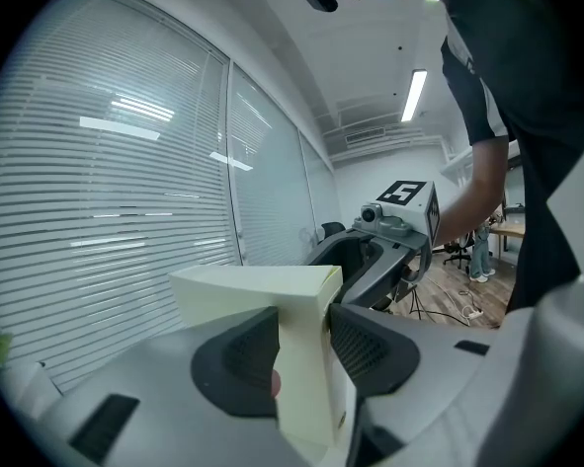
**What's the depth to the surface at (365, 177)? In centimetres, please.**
315.9 cm.

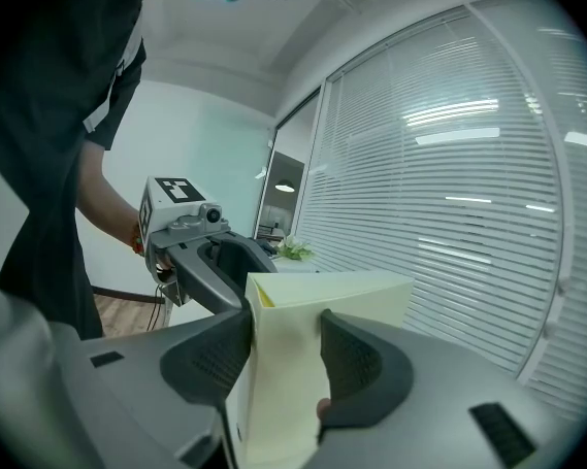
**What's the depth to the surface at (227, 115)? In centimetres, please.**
143.4 cm.

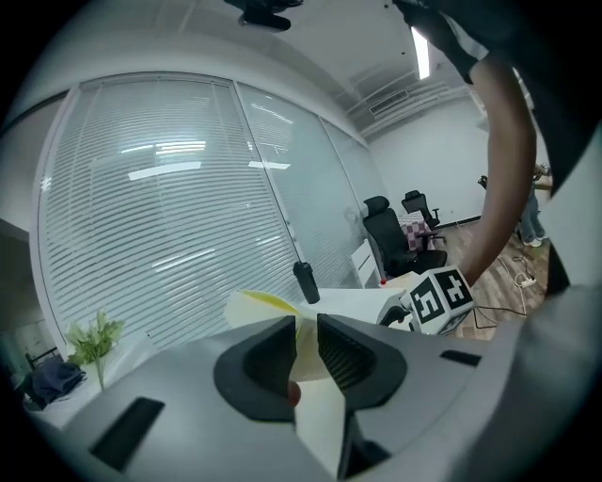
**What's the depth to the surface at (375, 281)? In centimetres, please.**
112.4 cm.

